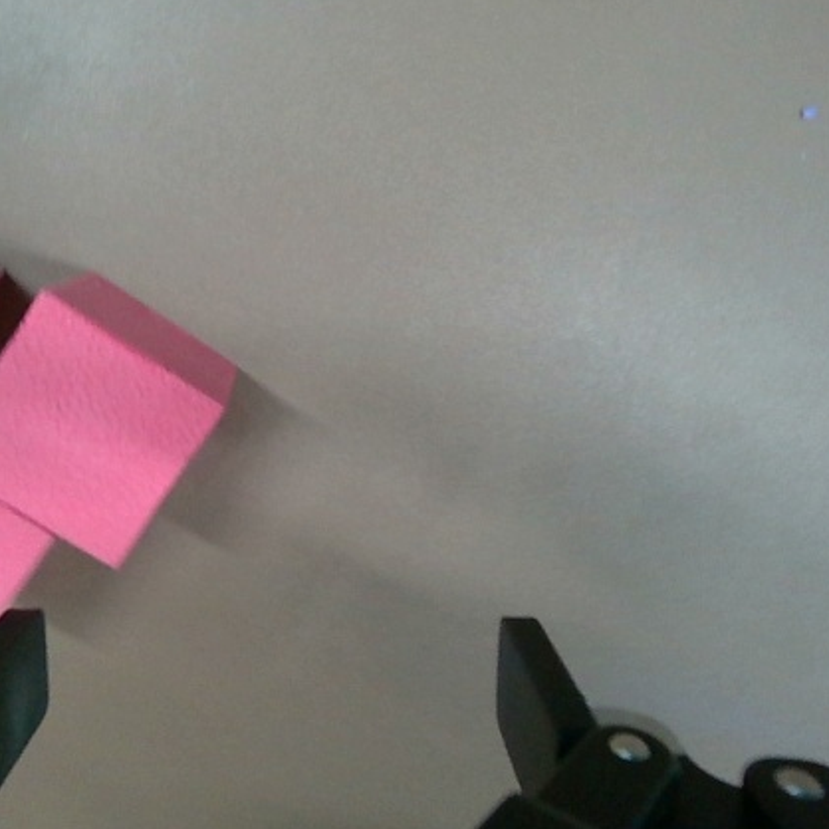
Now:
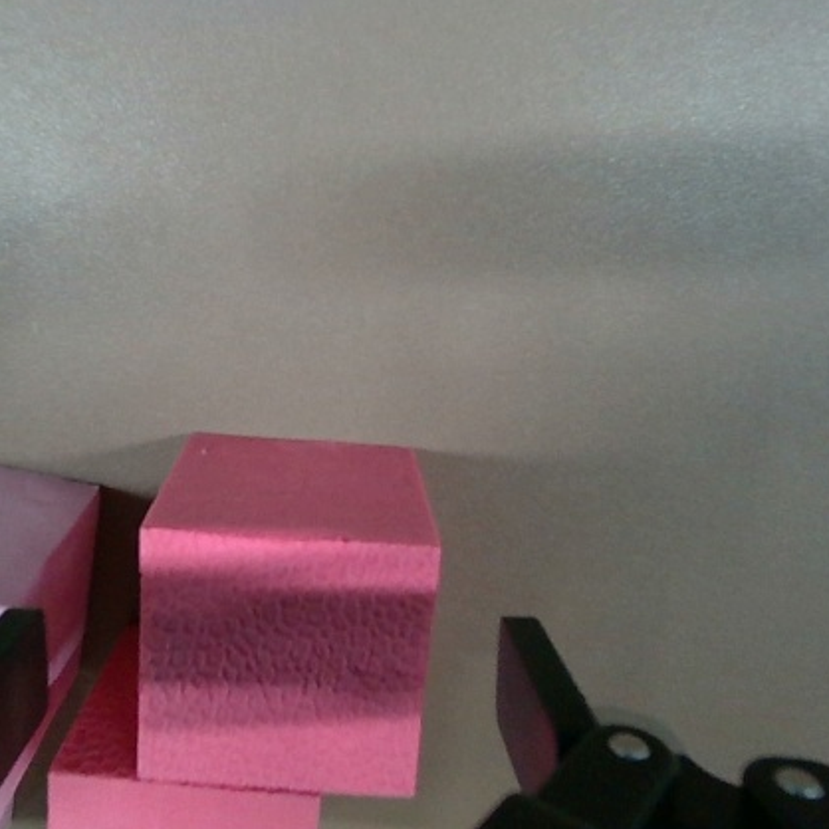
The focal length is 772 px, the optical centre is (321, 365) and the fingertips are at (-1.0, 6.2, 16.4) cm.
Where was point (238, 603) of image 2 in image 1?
[76, 375]
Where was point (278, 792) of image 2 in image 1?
[28, 520]
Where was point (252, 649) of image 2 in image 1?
[67, 410]
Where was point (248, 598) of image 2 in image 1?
[84, 375]
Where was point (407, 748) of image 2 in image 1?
[129, 531]
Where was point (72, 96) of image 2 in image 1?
[146, 1]
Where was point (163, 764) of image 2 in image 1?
out of view
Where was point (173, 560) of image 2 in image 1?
[51, 323]
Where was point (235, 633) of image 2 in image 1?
[61, 393]
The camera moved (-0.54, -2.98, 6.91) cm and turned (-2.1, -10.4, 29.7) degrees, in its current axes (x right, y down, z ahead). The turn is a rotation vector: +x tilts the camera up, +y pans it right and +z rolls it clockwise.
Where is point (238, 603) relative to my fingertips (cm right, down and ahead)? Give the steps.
Match in image 1: (76, 375)
Lens distortion: small
Corrected for the turn = (76, 375) rotated by (2.1, 10.4, -29.7) degrees = (246, 429)
Disparity in y = 429 − 603 = -174 px
Pixels from centre = 429 − 365 = 64 px
Depth = (focal length × move down − pixels from centre × move ahead) / disparity = (772 × (-2.98) − 64 × 6.91) / (-174) = (-2300.56 − 442.24) / (-174) = -2742.8 / (-174) = 15.8 cm
Right of the camera = (x − centre x) × depth / focal length = (238 − 321) × 15.8 / 772 = -1.7 cm
Down from the camera = (y − centre y) × depth / focal length = (603 − 365) × 15.8 / 772 = 4.9 cm
Offset = (right, down, depth) − fingertips = (-1.7, 4.9, 15.8) − (-1.0, 6.2, 16.4) = (-0.7, -1.3, -0.6) cm
Between the fingers? maybe
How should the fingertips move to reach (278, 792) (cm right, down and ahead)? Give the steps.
Match in image 1: (28, 520)
Lens distortion: small
Corrected for the turn = (28, 520) rotated by (2.1, 10.4, -29.7) degrees = (276, 570)
Disparity in y = 570 − 792 = -222 px
Pixels from centre = 570 − 365 = 205 px
Depth = (focal length × move down − pixels from centre × move ahead) / disparity = (772 × (-2.98) − 205 × 6.91) / (-222) = (-2300.56 − 1416.55) / (-222) = -3717.11 / (-222) = 16.7 cm
Right of the camera = (x − centre x) × depth / focal length = (278 − 321) × 16.7 / 772 = -0.9 cm
Down from the camera = (y − centre y) × depth / focal length = (792 − 365) × 16.7 / 772 = 9.2 cm
Offset = (right, down, depth) − fingertips = (-0.9, 9.2, 16.7) − (-1.0, 6.2, 16.4) = (0.1, 3.0, 0.3) cm
Between the fingers? no
